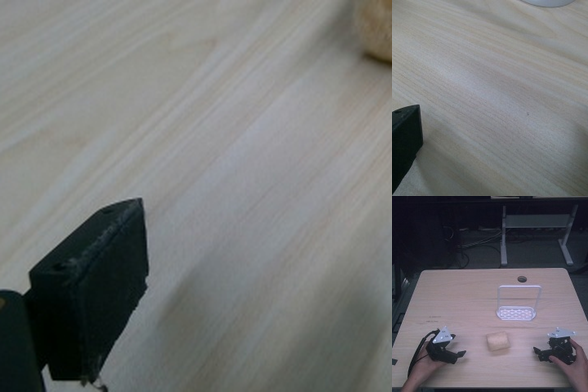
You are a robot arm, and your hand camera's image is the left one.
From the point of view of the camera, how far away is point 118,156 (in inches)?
6.03

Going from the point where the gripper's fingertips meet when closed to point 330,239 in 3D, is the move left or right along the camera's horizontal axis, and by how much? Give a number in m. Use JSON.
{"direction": "right", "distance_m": 0.021}

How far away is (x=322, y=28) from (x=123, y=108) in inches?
4.28

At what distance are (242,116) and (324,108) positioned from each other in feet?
0.120

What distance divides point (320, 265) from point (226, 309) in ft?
0.118

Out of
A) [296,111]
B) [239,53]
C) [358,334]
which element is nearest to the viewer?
[358,334]

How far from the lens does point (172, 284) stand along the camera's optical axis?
124 mm

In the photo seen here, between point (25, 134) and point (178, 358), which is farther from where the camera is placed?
point (25, 134)

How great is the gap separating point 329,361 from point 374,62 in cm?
13.6

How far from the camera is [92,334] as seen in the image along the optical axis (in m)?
0.071

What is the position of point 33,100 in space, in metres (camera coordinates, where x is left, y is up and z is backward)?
(0.073, 0.044, -0.175)

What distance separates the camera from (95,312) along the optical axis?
7.2 centimetres

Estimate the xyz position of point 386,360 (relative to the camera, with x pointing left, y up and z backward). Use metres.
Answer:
(-0.059, -0.051, -0.101)

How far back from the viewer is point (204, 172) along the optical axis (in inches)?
5.65

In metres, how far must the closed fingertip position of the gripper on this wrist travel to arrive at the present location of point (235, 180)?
0.034

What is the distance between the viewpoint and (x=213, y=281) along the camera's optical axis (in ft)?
0.401

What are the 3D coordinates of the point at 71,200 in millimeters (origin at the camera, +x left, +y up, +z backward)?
(47, -2, -146)

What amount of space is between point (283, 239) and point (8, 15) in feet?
0.627

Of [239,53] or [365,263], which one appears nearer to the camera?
[365,263]

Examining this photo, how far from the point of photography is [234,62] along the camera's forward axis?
171 mm

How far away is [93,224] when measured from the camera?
0.084m

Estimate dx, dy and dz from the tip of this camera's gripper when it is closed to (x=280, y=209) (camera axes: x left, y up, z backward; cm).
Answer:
(-0.4, 0.2, -2.1)

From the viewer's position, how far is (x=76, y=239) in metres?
0.078

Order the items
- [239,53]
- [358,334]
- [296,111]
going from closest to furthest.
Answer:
[358,334] < [296,111] < [239,53]

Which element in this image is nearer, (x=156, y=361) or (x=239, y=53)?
(x=156, y=361)

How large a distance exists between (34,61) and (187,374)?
0.162 metres

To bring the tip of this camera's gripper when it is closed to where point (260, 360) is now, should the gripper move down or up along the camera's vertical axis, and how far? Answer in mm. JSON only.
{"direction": "down", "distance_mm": 43}
